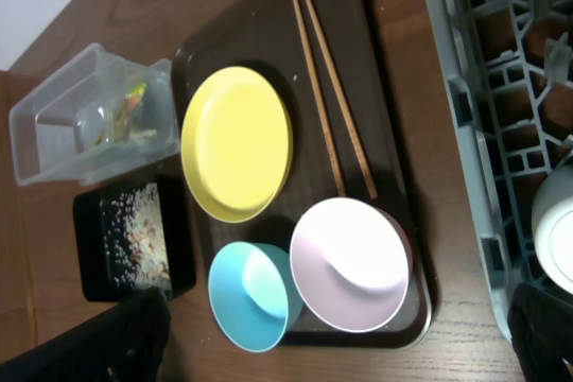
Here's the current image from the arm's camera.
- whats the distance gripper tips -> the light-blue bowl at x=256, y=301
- About 35.9cm.
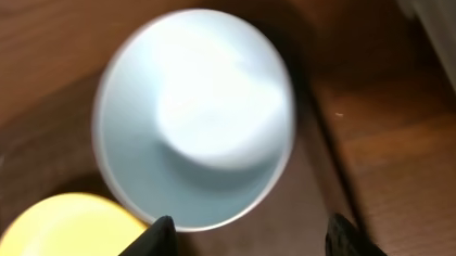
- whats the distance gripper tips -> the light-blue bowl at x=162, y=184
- About 14.0cm.
